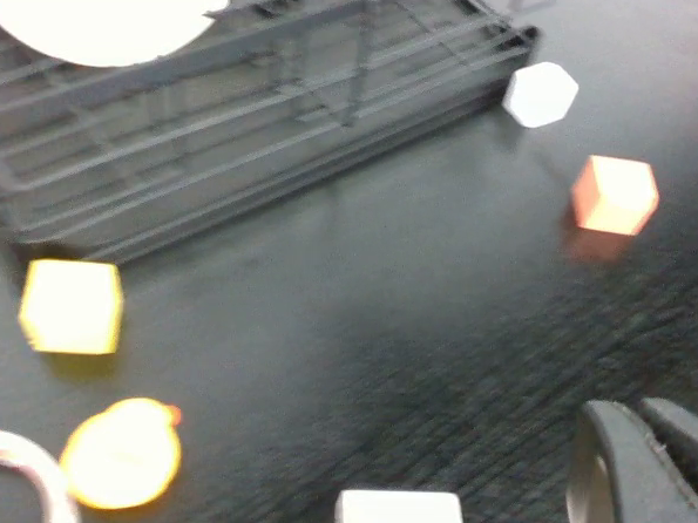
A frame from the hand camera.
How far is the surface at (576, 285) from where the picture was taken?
About 48.0 cm
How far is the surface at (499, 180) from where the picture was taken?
About 53.1 cm
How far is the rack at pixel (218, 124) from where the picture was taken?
About 49.2 cm
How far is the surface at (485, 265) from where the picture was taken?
About 48.0 cm
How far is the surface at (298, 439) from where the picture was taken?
About 37.9 cm
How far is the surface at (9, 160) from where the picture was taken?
About 44.6 cm
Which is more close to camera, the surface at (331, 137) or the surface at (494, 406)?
The surface at (494, 406)
